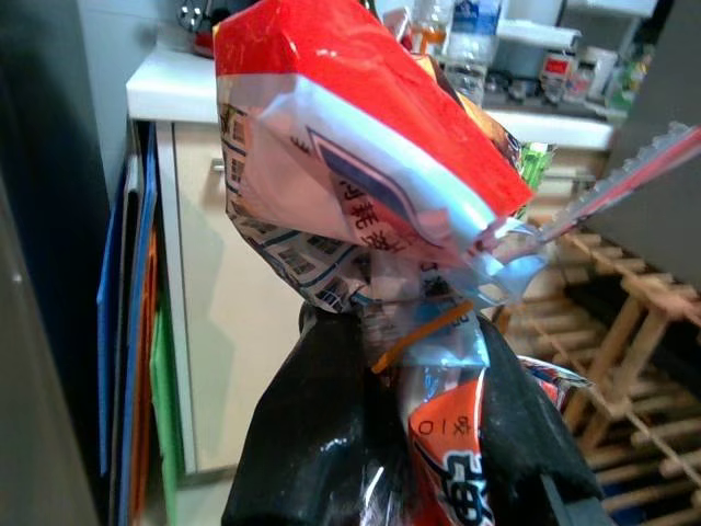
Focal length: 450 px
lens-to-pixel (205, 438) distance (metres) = 0.842
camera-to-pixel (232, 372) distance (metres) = 0.777
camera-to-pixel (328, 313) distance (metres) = 0.079
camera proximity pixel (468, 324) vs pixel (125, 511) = pixel (468, 324)
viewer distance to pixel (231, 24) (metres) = 0.067
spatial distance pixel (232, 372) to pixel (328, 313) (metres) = 0.749
